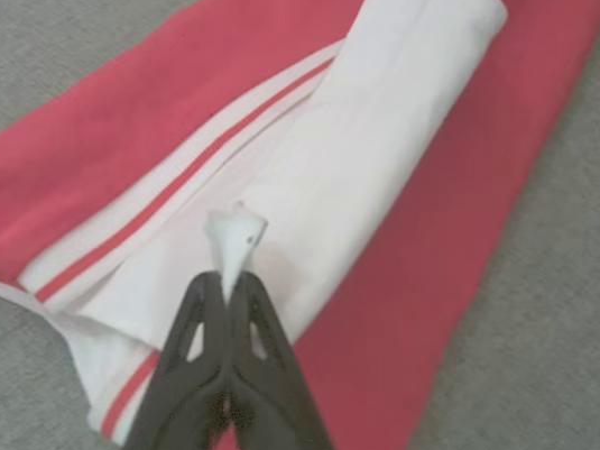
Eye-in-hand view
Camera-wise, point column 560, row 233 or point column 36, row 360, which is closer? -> point column 36, row 360
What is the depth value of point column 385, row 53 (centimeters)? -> approximately 15.9 cm
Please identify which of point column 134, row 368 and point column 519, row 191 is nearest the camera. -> point column 134, row 368
